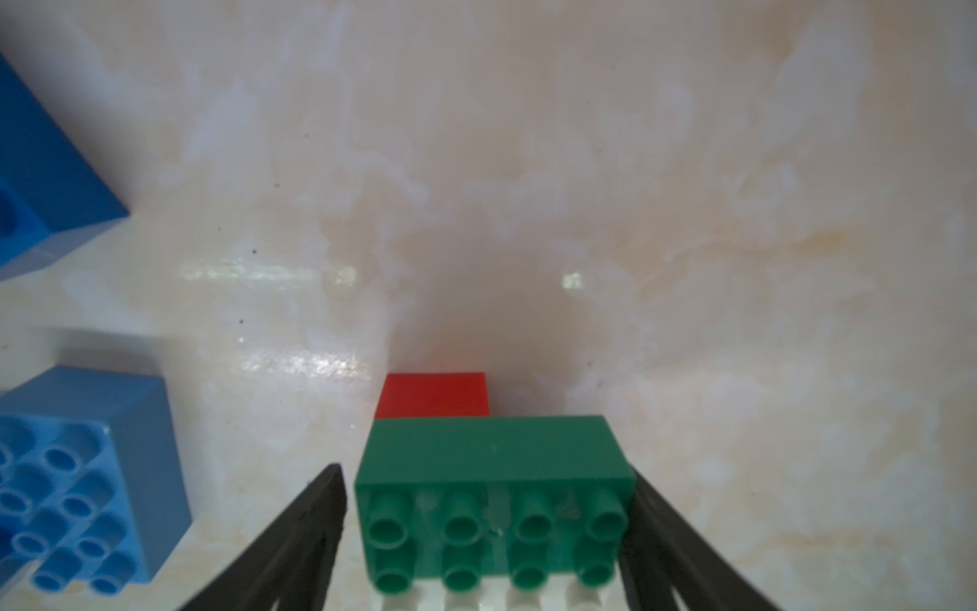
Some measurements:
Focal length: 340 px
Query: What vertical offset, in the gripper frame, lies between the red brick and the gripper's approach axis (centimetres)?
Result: Up 1.7cm
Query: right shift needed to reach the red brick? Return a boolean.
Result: False
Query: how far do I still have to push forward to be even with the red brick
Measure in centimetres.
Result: 1.7cm
